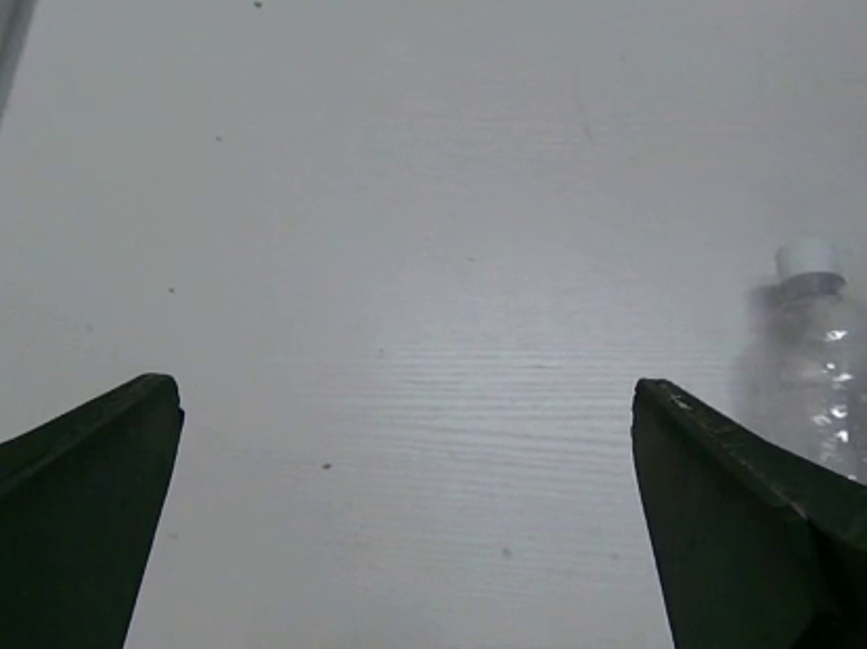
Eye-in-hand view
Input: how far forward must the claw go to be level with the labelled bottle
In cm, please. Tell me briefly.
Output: Approximately 13.8 cm.
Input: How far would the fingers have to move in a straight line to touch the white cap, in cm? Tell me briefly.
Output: Around 33.8 cm to the white cap.
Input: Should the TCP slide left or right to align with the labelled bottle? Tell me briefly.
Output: For the labelled bottle, it's right.
